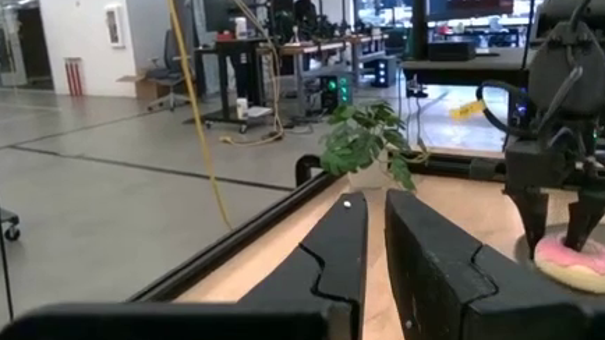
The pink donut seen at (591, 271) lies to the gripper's right.
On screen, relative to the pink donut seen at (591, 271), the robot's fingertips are higher.
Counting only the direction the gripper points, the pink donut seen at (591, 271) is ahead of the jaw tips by 24.0 cm.
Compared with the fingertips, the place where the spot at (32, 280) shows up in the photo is lower.
